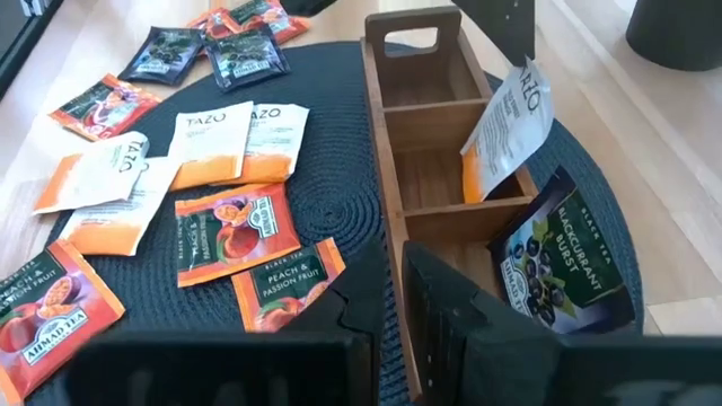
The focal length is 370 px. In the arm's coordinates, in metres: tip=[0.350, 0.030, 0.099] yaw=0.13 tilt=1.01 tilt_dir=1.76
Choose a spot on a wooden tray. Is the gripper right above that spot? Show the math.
Wooden tray: pixel (434, 169)
Spot straight below the gripper: (399, 355)
Error right in the picture ≈ 0.031 m
Error up in the picture ≈ 0.120 m
Picture right, in the arm's axes = (cos(yaw), sin(yaw)) = (cos(0.13), sin(0.13)) = (0.992, 0.130)
Picture up, in the arm's axes = (-sin(yaw), cos(yaw)) = (-0.130, 0.992)
Move = error right · picture right + error up · picture up = 0.031 · (0.992, 0.130) + 0.120 · (-0.130, 0.992) = (0.015, 0.123) m
Target = tip + move = (0.350, 0.030) + (0.015, 0.123) = (0.365, 0.153) m
Length of the move = √(0.015² + 0.123²) = 0.124 m
Lined up (within 0.02 m)? 0.124 ≥ 0.02, so no
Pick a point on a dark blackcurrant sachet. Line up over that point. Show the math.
Dark blackcurrant sachet: pixel (560, 265)
Spot straight below the gripper: (399, 355)
Error right in the picture ≈ 0.068 m
Error up in the picture ≈ 0.020 m
Picture right, in the arm's axes = (cos(yaw), sin(yaw)) = (cos(0.13), sin(0.13)) = (0.992, 0.130)
Picture up, in the arm's axes = (-sin(yaw), cos(yaw)) = (-0.130, 0.992)
Move = error right · picture right + error up · picture up = 0.068 · (0.992, 0.130) + 0.020 · (-0.130, 0.992) = (0.065, 0.029) m
Target = tip + move = (0.350, 0.030) + (0.065, 0.029) = (0.415, 0.059) m
Length of the move = √(0.065² + 0.029²) = 0.071 m
Lined up before the move (within 0.02 m)? 0.071 ≥ 0.02, so no
